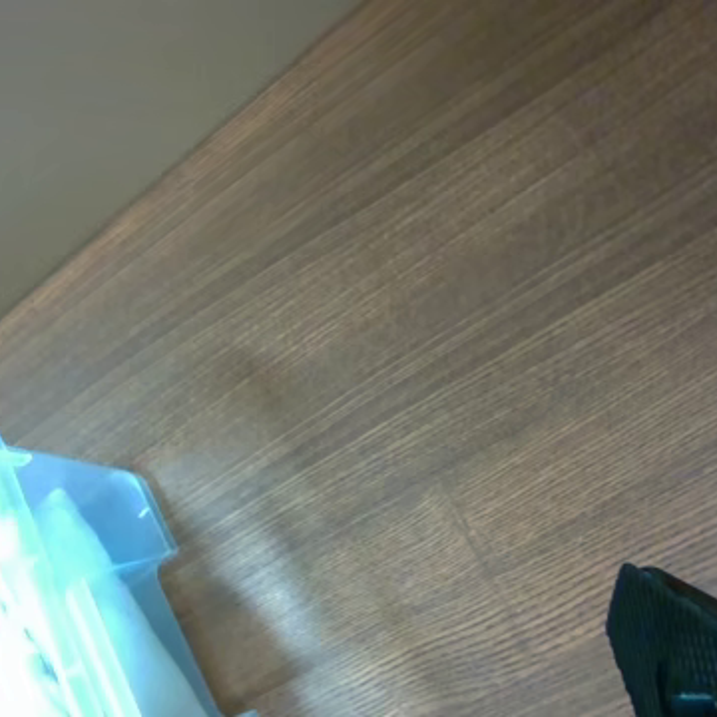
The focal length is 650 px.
The gripper's remaining advance to be level with the container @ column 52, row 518 is 18 centimetres.
To center on the container, the arm must translate left.
